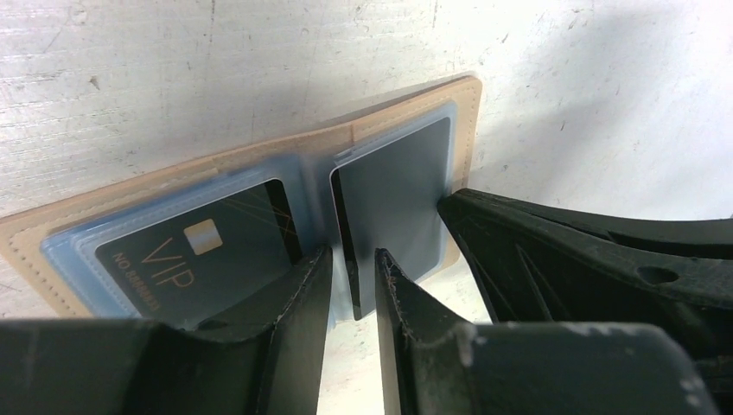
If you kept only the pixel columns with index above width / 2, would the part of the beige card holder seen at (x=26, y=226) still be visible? no
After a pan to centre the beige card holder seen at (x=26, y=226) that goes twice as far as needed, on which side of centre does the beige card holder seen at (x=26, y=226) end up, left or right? right
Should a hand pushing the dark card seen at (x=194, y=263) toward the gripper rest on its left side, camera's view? yes
